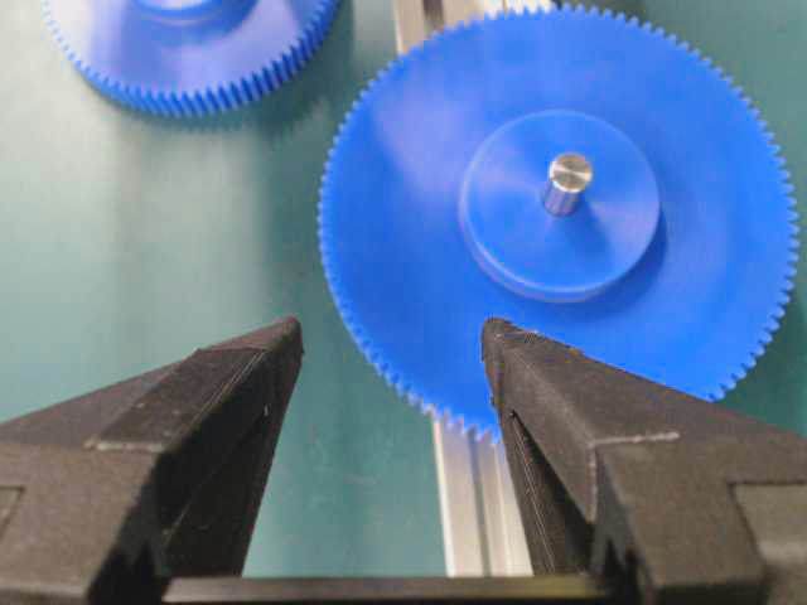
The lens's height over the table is 29.8 centimeters.
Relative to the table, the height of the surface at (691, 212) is 5.3 centimeters.
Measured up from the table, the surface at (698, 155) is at 5.3 centimeters.
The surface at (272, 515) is 0.0 centimeters above the table.
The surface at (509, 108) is 5.5 centimeters above the table.
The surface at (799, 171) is 0.0 centimeters above the table.
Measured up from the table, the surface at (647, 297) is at 5.3 centimeters.
